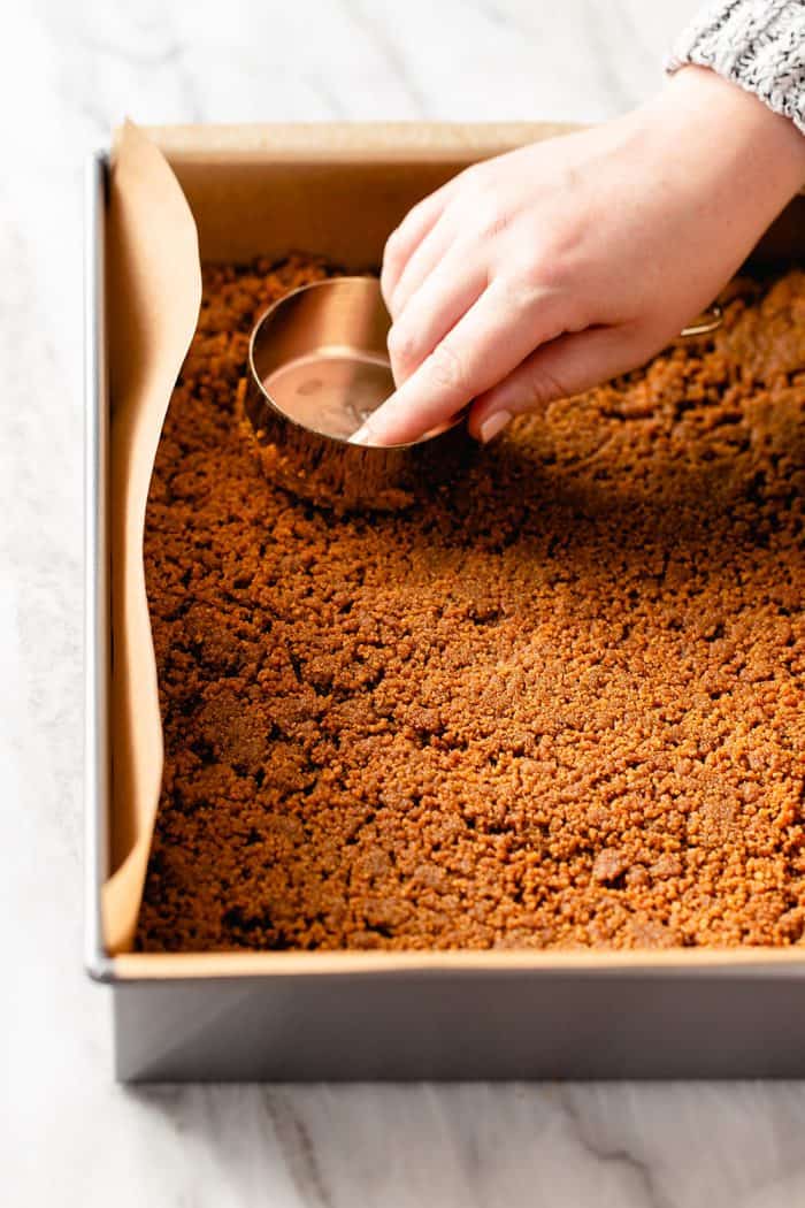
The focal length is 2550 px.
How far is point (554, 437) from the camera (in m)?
0.760
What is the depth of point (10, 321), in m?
0.800
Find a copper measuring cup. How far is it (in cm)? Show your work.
Location: (339, 396)
Edge pixels: (248, 385), (720, 323)
Size in the image = √((720 - 248)² + (385 - 323)²) = 476 px
Physical size ≈ 14.3 cm
Depth = focal length · physical size / size in the image = 2550 · 14.3 / 476 = 76.6 cm
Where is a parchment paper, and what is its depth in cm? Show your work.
Location: (138, 430)
Edge pixels: (120, 949), (150, 146)
Size in the image = √((150 - 120)² + (949 - 146)²) = 804 px
Physical size ≈ 22.1 cm
Depth = focal length · physical size / size in the image = 2550 · 22.1 / 804 = 70.1 cm
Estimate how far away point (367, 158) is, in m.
0.767
